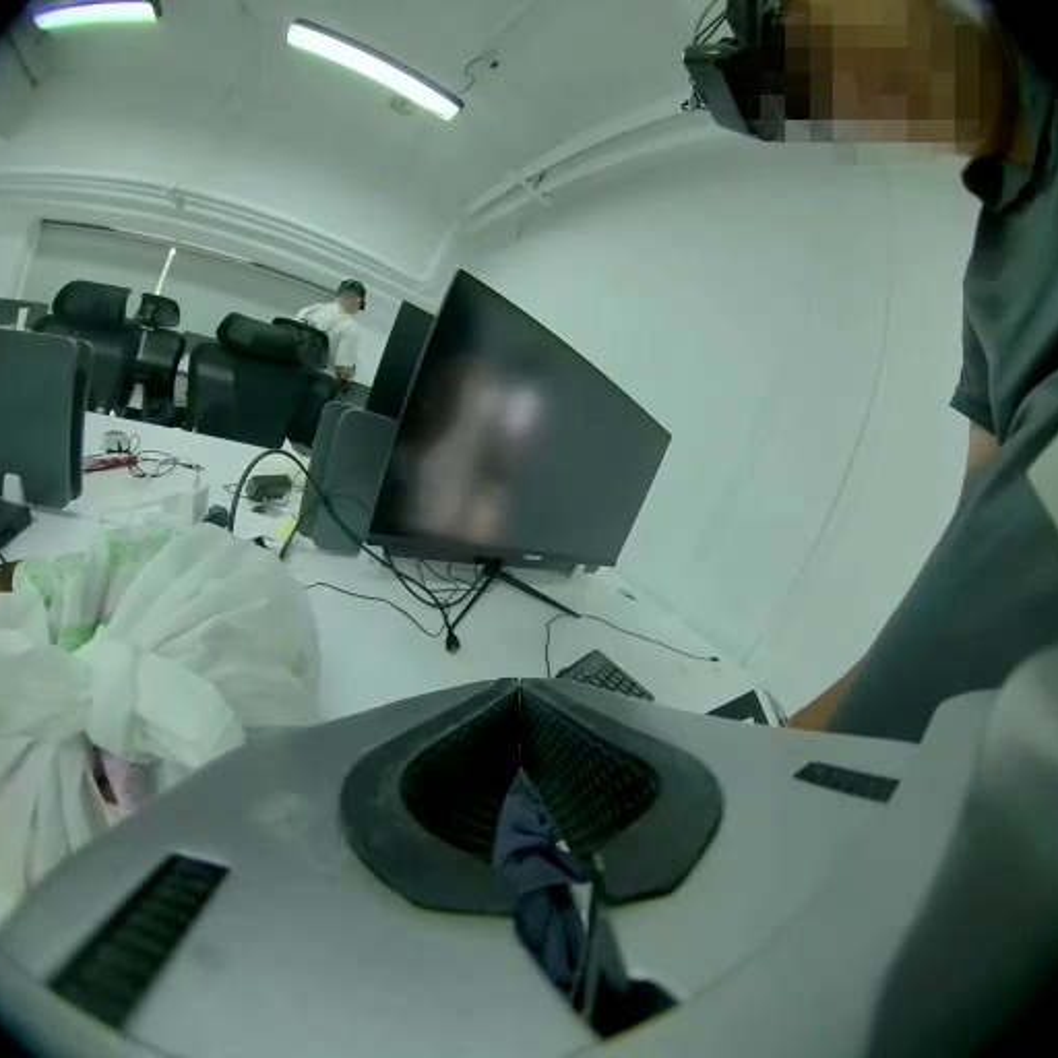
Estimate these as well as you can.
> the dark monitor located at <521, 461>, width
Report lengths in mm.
Looks like 371 millimeters.
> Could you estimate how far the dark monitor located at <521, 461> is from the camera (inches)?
The depth is 19.1 inches.
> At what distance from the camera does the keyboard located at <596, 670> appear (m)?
0.483 meters or so.
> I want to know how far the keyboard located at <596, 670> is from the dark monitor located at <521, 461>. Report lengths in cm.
Best guess: 36.4 centimeters.
